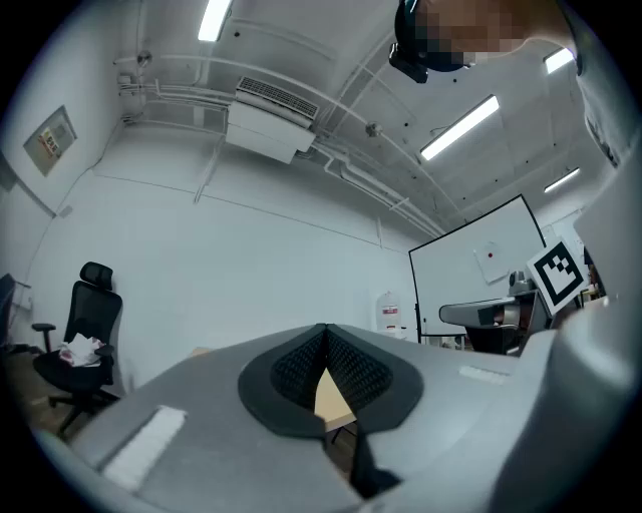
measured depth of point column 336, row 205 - 207.5 centimetres
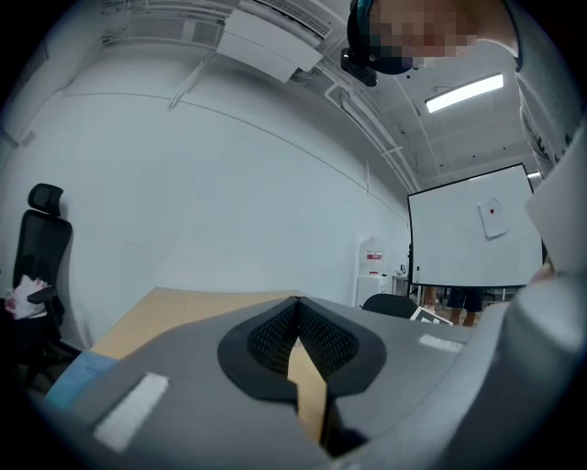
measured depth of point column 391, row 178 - 268.4 centimetres
